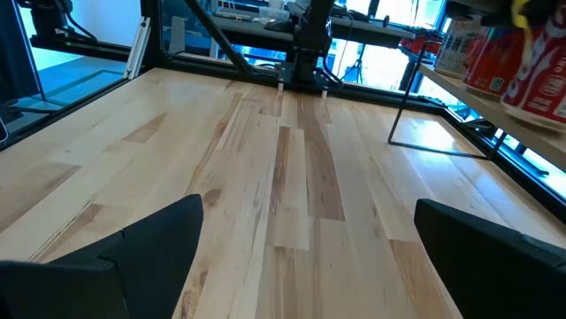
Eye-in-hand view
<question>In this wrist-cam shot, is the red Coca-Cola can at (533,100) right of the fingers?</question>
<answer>Yes.</answer>
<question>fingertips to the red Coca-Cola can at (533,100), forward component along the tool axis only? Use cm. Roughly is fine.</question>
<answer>About 15 cm.</answer>
